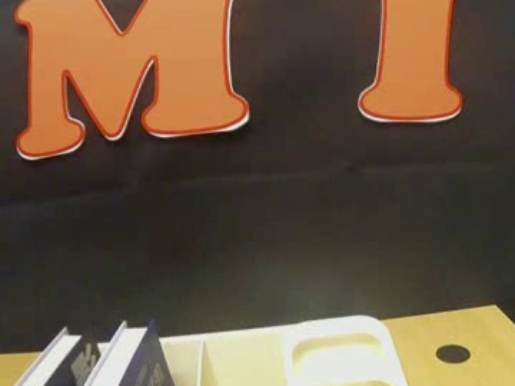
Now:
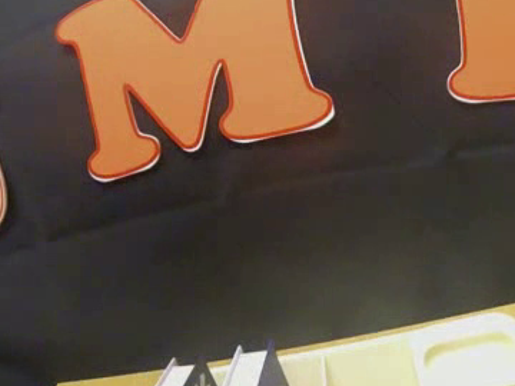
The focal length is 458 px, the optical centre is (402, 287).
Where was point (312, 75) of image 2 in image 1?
[234, 80]
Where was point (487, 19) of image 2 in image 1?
[407, 42]
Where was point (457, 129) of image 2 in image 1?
[361, 144]
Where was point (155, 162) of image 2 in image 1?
[77, 146]
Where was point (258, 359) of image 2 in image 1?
[138, 334]
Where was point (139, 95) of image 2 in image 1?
[75, 81]
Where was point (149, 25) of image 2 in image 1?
[98, 15]
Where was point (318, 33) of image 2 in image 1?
[248, 41]
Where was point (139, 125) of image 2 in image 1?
[70, 109]
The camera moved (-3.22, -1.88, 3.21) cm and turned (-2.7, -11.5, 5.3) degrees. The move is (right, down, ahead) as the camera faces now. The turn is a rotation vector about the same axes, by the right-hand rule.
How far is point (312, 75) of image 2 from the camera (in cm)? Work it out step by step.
In image 1: (234, 80)
Lens distortion: too large to triangulate
Depth: about 52.6 cm
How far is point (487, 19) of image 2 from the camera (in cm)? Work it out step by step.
In image 1: (407, 42)
Lens distortion: too large to triangulate
Depth: about 50.9 cm
